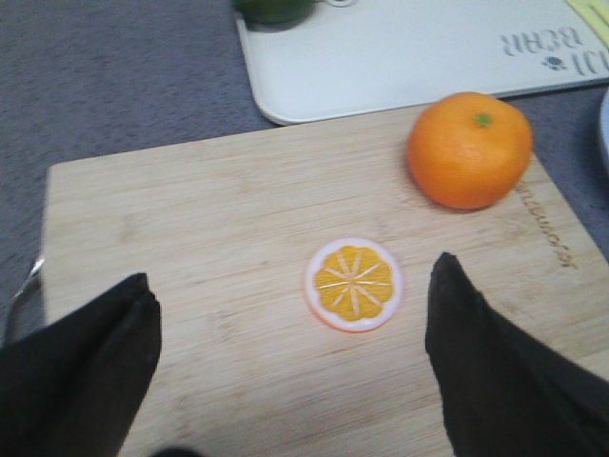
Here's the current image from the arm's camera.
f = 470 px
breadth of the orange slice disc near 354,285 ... 5.6 centimeters
